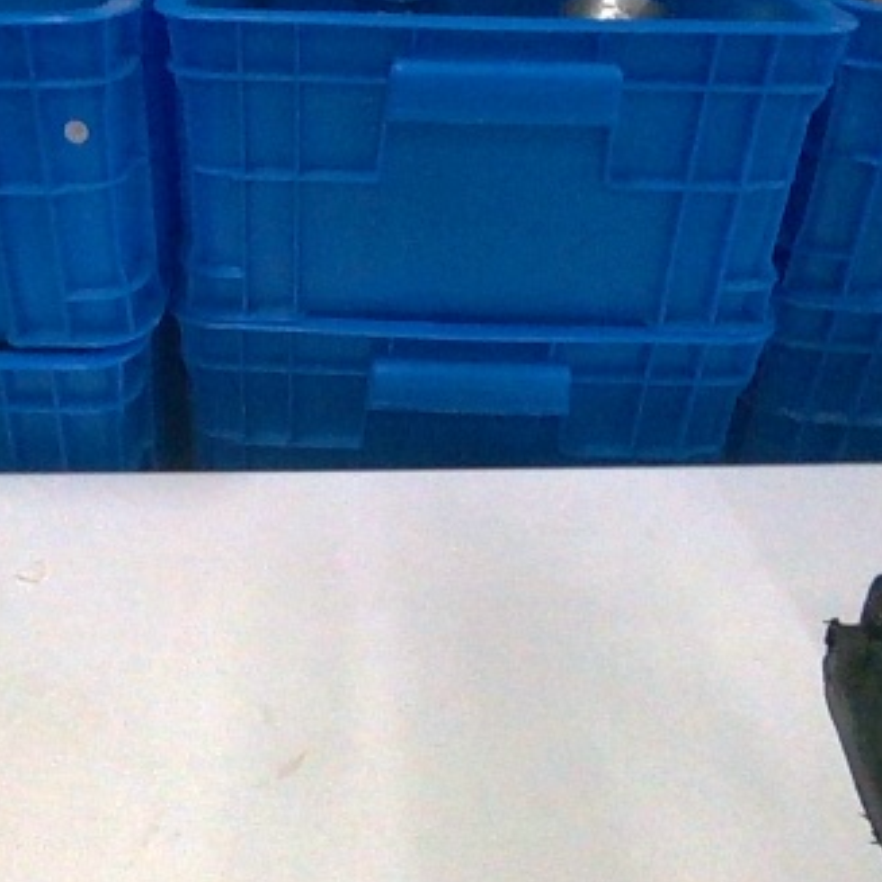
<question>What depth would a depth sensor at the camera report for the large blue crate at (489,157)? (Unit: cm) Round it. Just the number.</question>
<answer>52</answer>
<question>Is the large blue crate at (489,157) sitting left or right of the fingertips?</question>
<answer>right</answer>
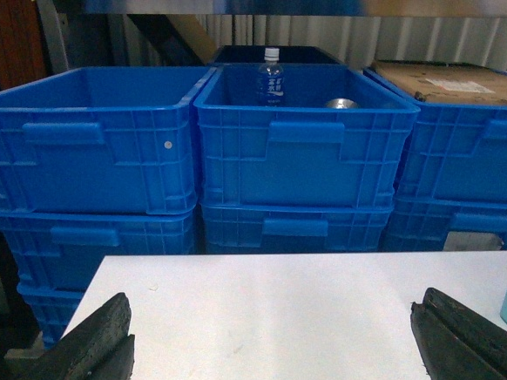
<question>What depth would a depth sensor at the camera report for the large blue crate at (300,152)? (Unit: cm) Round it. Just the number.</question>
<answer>51</answer>
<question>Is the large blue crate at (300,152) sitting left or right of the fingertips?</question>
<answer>right</answer>
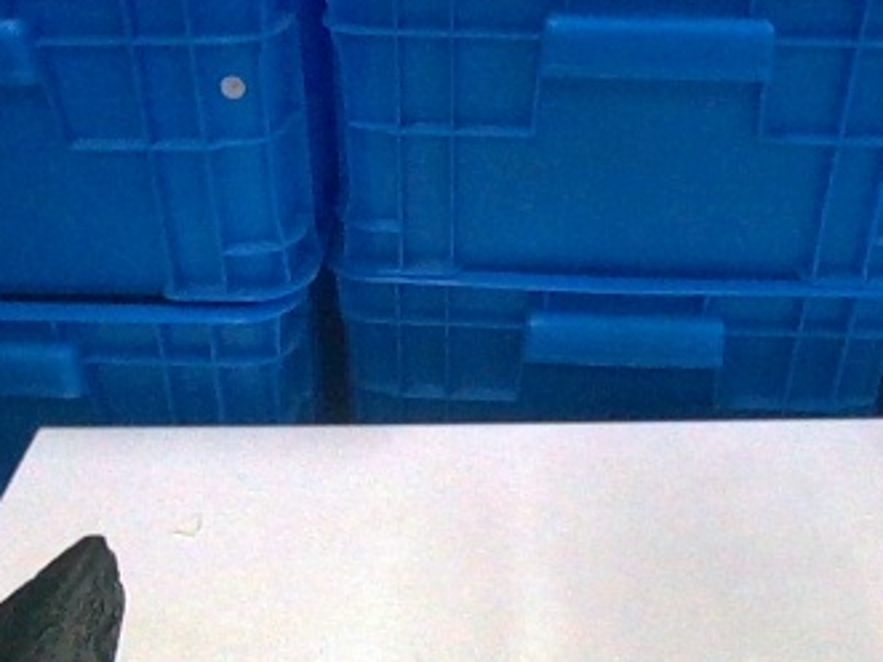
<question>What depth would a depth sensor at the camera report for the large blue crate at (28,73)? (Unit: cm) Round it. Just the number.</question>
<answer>46</answer>
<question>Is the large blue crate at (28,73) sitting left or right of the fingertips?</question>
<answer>left</answer>
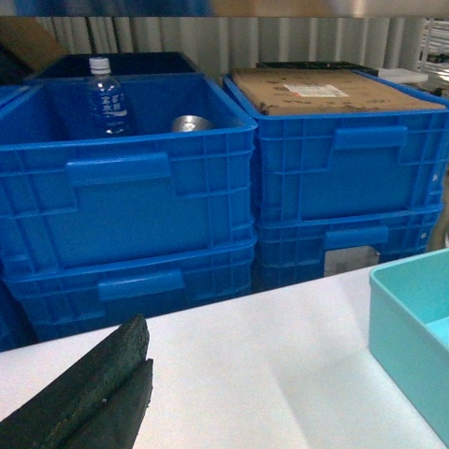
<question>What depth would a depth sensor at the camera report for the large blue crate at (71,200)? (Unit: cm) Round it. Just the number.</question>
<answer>42</answer>
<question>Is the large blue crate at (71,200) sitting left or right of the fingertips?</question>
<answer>left</answer>
